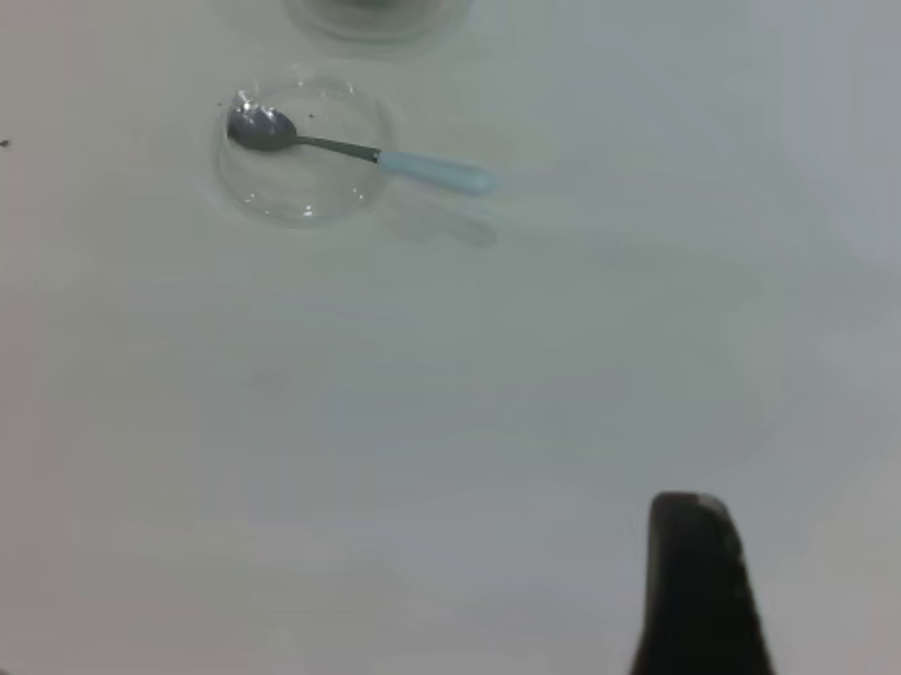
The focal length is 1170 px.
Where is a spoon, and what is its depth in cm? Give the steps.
Position in the image: (255, 127)
Edges: (227, 120), (488, 191)
Span in the image = √((488 - 227)² + (191 - 120)²) = 270 px
True span ≈ 13.0 cm
Distance from the camera = focal length · true span / span in the image = 1170 · 13.0 / 270 = 56.3 cm
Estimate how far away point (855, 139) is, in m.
0.579
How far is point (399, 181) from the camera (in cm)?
55.4
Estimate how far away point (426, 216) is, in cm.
54.5
